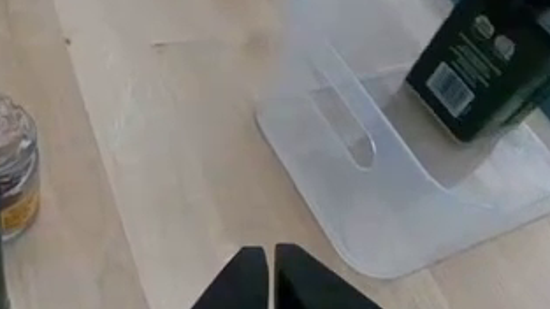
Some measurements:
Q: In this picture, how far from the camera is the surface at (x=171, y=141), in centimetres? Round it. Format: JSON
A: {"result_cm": 29}
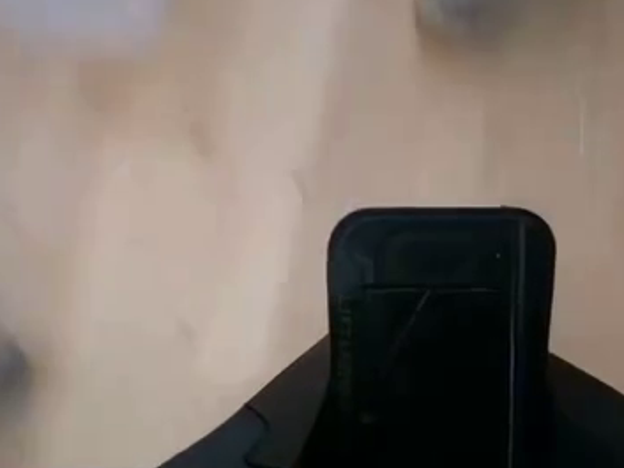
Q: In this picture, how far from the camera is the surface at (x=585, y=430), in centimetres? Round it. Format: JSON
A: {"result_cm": 6}
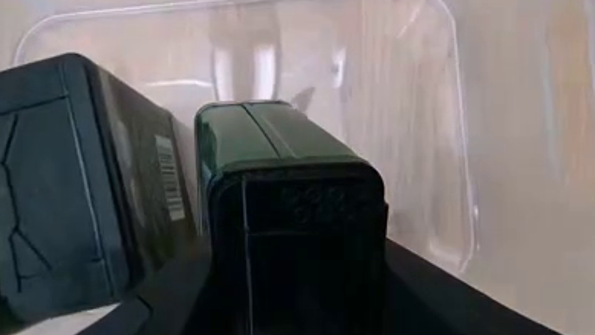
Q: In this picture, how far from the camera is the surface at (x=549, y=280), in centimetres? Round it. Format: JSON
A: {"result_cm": 19}
